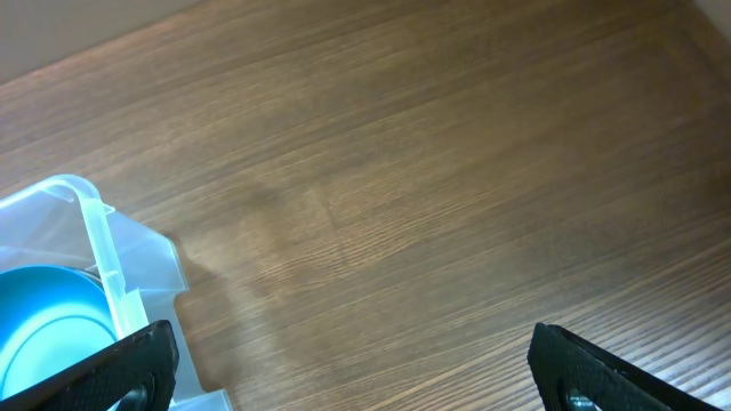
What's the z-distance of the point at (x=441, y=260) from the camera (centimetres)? 36.8
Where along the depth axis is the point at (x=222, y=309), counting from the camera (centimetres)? 36.5
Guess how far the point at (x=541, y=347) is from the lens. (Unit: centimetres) 9.0
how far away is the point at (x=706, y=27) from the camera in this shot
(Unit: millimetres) 422
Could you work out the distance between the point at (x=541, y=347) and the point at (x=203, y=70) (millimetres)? 462
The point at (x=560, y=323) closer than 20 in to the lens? yep
